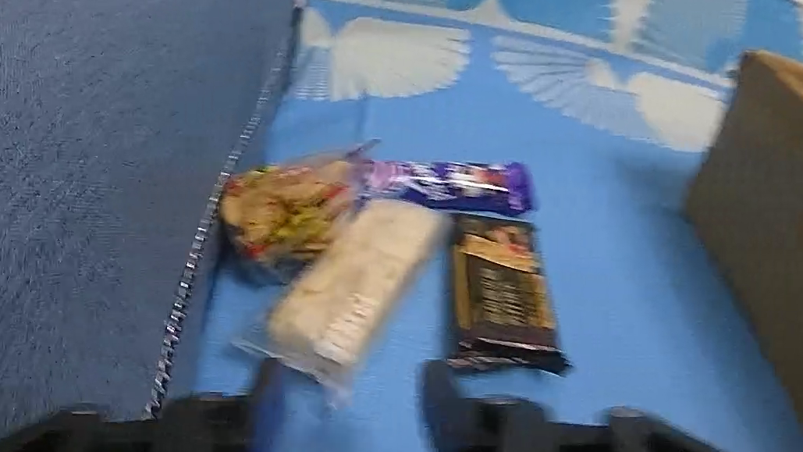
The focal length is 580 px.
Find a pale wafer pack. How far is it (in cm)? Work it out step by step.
Position in the image: (353, 286)
Edges: (314, 261), (393, 309)
Size in pixels = √((393 − 314)² + (309 − 261)²) = 92 px
Real size ≈ 4.1 cm
Depth = focal length × real size ÷ size in pixels = 580 × 4.1 ÷ 92 = 25.8 cm
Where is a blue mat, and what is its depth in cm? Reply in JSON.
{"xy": [607, 274], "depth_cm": 31.7}
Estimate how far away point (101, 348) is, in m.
0.141
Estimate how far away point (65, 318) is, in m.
0.122
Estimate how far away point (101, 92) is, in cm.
14.9
